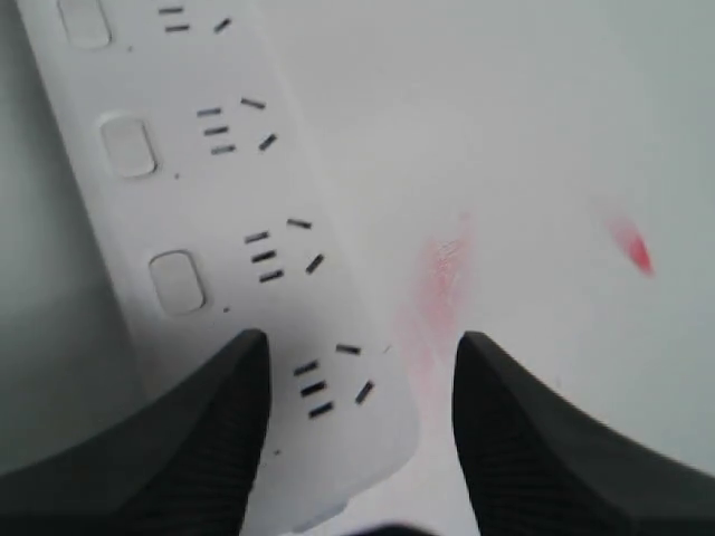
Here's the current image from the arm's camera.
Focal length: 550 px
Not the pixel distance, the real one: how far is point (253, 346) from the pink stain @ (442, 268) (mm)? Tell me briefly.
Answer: Looks like 132 millimeters.
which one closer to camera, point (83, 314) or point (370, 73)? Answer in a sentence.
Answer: That would be point (83, 314).
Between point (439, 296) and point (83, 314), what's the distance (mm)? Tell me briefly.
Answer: Around 128 millimeters.
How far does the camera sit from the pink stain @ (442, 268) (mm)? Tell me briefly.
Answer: Somewhere near 225 millimeters.
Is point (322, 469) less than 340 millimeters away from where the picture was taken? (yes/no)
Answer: yes
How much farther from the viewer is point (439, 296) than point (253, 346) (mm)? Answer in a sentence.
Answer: Point (439, 296) sits 117 millimeters further back.
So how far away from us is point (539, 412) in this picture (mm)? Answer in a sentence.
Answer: I'd say 83 millimeters.
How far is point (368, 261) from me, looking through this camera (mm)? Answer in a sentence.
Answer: The camera is 214 millimeters from point (368, 261).
